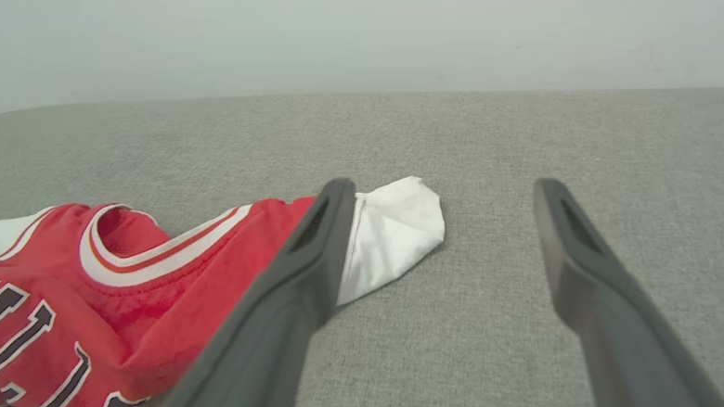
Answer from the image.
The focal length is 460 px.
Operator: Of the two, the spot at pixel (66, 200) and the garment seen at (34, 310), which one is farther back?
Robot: Probably the spot at pixel (66, 200).
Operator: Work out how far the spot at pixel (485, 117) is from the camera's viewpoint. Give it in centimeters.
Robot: About 39.2 cm from the camera.
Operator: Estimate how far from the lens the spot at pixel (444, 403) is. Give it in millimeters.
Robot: It's roughly 218 mm from the lens.
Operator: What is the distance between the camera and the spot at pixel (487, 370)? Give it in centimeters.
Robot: Somewhere near 22.3 cm.
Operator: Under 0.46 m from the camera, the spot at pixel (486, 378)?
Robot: yes
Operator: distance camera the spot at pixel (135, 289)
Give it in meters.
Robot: It's about 0.259 m away.
